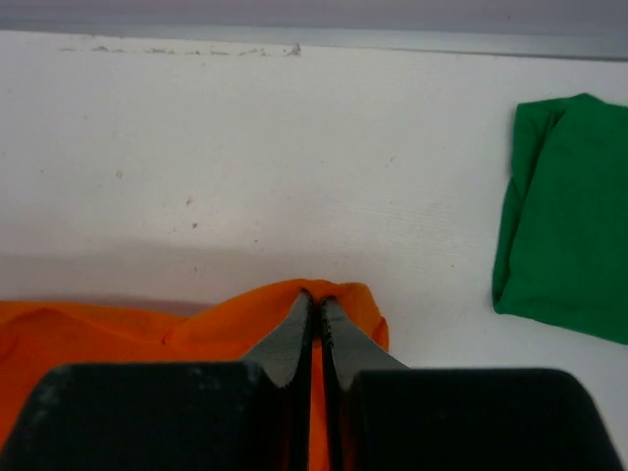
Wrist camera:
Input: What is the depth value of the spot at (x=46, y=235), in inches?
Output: Close to 17.3 in.
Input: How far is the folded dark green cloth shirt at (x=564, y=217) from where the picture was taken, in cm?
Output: Its depth is about 34.7 cm.
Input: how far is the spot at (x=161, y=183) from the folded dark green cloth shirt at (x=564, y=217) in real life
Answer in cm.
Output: Just about 40.7 cm.
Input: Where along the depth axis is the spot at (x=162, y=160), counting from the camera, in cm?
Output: I'd say 42.6 cm.
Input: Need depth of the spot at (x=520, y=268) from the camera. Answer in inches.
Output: Maybe 13.9 in.
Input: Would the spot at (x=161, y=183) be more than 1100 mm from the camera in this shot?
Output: No
